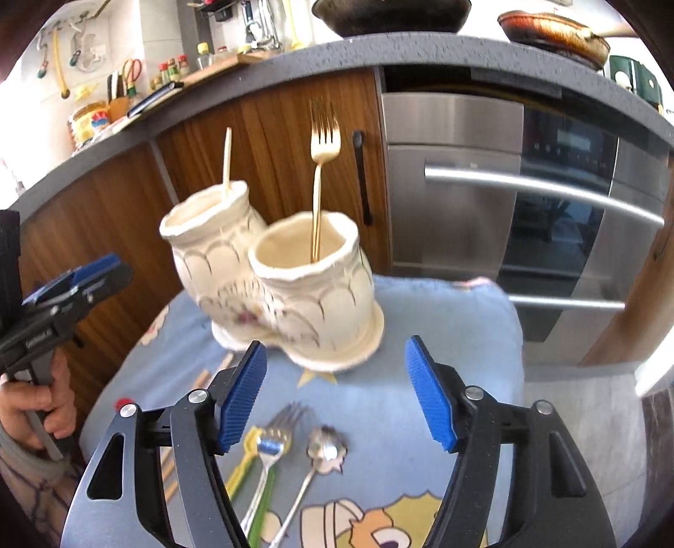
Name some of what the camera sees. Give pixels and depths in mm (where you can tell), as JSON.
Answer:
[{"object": "stainless oven", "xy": [506, 202], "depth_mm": 322}, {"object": "grey speckled counter", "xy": [421, 53]}]

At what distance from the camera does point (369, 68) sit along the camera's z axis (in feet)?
0.84

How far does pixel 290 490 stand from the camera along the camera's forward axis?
0.14m

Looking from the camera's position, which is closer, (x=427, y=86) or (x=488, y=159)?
(x=427, y=86)

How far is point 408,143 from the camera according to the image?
1.038 feet

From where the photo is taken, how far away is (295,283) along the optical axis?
157 millimetres

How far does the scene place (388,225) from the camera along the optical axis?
415mm

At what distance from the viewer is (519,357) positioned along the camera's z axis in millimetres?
198

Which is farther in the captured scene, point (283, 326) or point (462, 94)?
point (462, 94)

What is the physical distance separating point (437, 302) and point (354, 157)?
0.24 meters

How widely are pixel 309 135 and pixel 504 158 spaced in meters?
0.29

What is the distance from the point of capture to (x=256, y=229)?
7.78 inches

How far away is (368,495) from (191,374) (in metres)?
0.21

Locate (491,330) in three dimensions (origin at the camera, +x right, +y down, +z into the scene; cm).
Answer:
(15.5, 5.2, 22.4)

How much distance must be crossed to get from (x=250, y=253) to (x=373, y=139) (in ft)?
0.84

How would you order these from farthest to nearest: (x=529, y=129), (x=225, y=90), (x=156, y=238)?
(x=156, y=238) → (x=225, y=90) → (x=529, y=129)

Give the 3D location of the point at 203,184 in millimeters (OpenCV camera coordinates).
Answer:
(-274, -192, 457)

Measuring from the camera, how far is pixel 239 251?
7.18 inches
